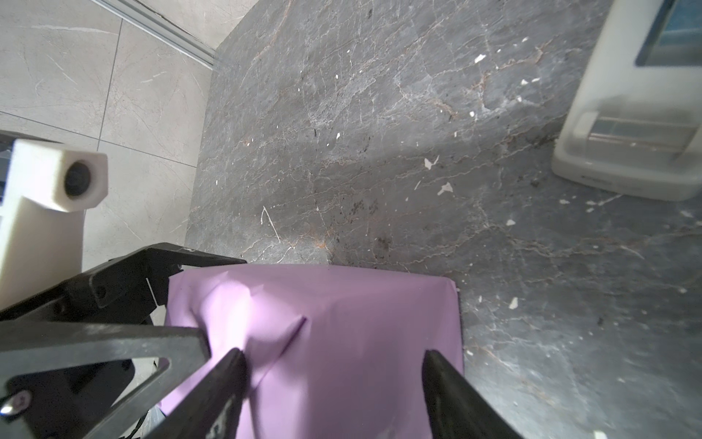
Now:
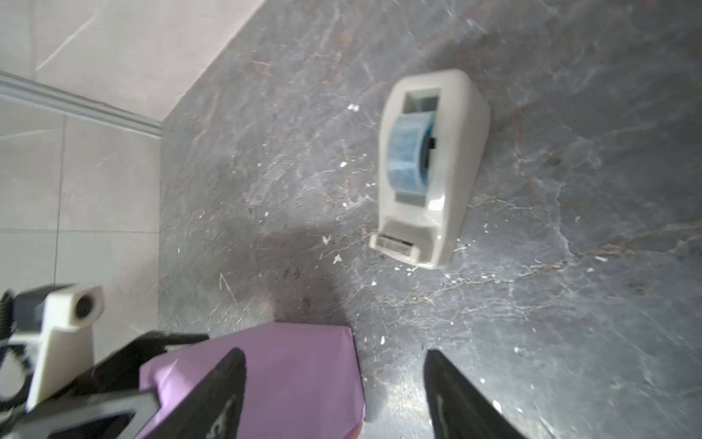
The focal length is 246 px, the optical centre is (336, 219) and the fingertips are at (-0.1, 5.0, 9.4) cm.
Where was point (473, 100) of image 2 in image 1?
out of view
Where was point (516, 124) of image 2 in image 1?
out of view
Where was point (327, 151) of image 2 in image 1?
[453, 44]
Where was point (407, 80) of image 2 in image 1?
out of view
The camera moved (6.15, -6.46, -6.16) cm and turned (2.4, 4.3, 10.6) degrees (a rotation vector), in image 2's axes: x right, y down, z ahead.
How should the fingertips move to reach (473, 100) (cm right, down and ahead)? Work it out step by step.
Match in image 1: out of view, so can't triangulate
Depth ≈ 14.1 cm
Right of the camera ≈ 7.9 cm
Down from the camera ≈ -6.4 cm
From the fingertips = (right, down, depth) - fingertips = (7.9, -6.4, 14.1) - (-0.1, 5.0, 9.4) = (8.0, -11.4, 4.7) cm
Between the fingers? no
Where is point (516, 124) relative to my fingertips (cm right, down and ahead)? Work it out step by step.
Match in image 1: out of view, so can't triangulate
Depth ≈ 15.8 cm
Right of the camera ≈ 11.6 cm
Down from the camera ≈ -5.8 cm
From the fingertips = (right, down, depth) - fingertips = (11.6, -5.8, 15.8) - (-0.1, 5.0, 9.4) = (11.7, -10.8, 6.4) cm
Between the fingers? no
